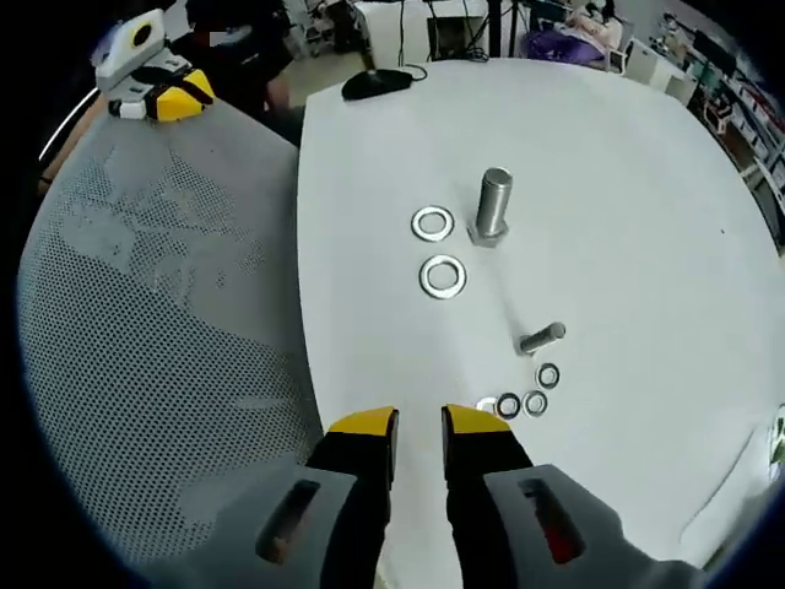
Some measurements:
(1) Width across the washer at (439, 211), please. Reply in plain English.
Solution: The physical width of the washer at (439, 211) comes out to 36 mm.
